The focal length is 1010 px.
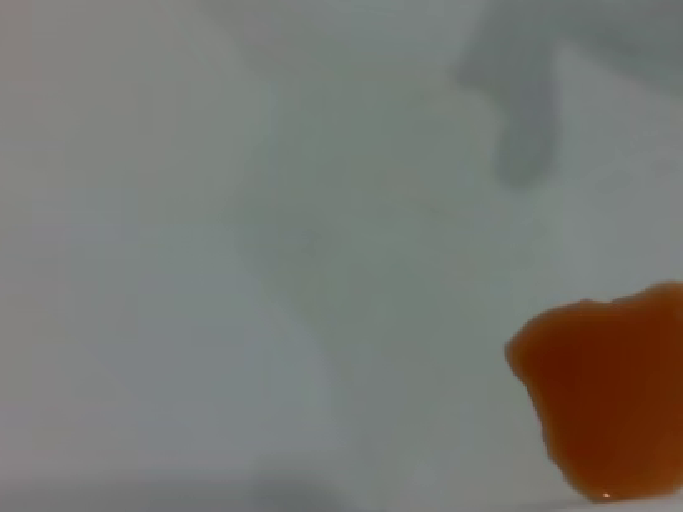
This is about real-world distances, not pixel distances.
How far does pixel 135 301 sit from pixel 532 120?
0.110 metres

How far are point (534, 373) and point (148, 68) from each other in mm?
121

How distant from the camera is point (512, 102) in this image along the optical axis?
0.262 m

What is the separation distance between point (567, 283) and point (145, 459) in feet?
0.348

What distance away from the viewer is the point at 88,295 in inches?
9.14

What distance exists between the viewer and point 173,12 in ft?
0.868

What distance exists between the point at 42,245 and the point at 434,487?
10.5cm

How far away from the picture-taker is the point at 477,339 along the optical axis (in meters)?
0.235

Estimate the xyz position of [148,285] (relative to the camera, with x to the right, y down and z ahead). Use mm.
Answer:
(-45, 7, 234)

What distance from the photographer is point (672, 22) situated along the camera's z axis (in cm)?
27.6

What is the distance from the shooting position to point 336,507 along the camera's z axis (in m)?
0.217

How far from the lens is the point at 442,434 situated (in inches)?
8.87

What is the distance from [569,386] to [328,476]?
0.194ft

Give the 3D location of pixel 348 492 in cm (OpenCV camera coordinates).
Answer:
(0.1, 5.1, 21.9)

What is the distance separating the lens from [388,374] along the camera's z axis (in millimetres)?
230

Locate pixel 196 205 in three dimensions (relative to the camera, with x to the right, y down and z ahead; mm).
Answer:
(-35, -12, 243)

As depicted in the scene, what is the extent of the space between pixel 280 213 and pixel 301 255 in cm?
1.2

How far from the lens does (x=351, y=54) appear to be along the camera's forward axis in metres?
0.264

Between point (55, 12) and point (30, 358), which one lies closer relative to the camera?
point (30, 358)
